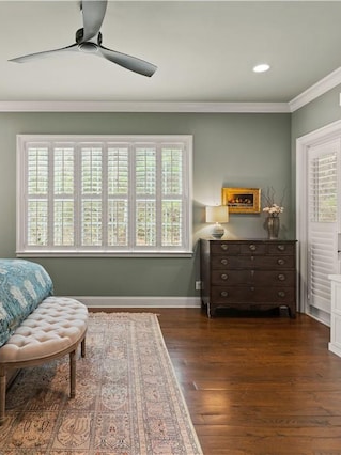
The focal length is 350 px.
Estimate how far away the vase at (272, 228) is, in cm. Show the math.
Opposite edges: (273, 216), (273, 239)
True span ≈ 31.4 cm
Apparent span = 239 - 216 = 23 px
Distance = focal length * true span / apparent span = 350 * 31.4 / 23 = 477.8 cm
